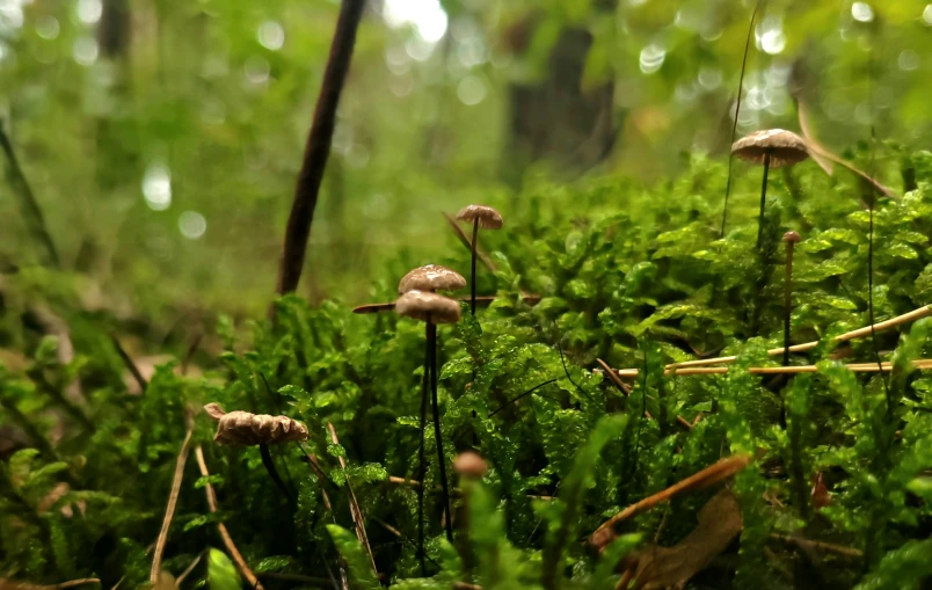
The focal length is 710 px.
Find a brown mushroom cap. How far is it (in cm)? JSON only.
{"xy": [254, 428], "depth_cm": 9.5}
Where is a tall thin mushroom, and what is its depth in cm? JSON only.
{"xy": [428, 285], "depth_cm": 9.8}
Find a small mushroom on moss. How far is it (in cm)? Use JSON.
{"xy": [432, 318], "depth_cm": 8.9}
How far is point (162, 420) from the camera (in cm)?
14.5
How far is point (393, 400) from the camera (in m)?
0.133
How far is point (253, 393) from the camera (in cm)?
13.3
